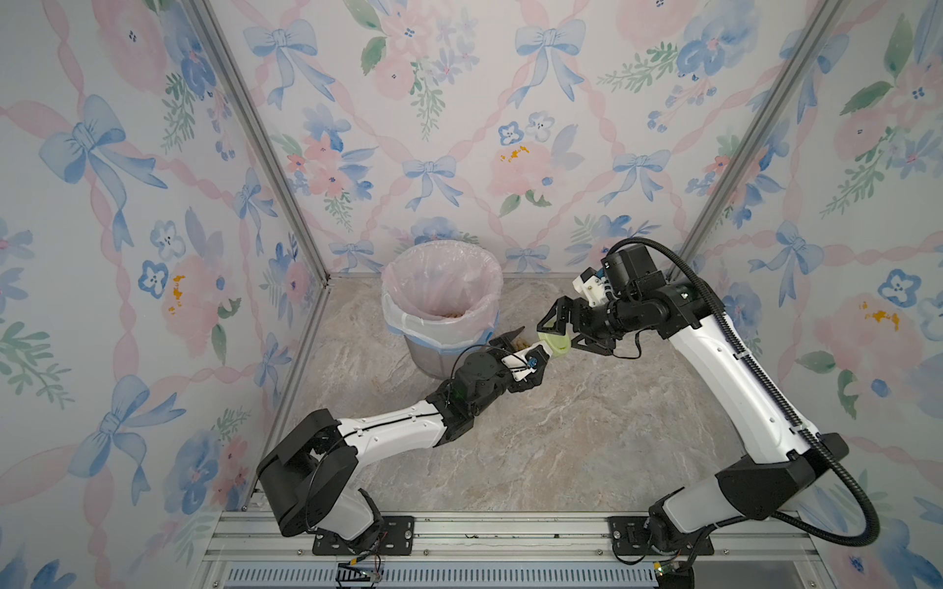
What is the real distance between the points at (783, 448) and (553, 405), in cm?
56.5
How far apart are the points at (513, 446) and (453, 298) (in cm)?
41.6
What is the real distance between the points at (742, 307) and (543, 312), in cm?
52.0
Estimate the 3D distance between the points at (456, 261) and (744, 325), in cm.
76.3
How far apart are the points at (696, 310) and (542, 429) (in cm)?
53.5
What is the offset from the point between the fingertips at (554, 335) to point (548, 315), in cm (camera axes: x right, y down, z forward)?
-2.0, -3.9, -5.0
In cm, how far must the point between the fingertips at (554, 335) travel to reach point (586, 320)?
10.3
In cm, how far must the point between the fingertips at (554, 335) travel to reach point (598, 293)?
11.8
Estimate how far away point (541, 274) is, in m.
1.277
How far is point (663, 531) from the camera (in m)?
0.660
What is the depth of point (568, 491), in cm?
81.7
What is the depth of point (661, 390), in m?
0.974
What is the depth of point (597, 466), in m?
0.853
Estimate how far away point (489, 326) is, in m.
0.832
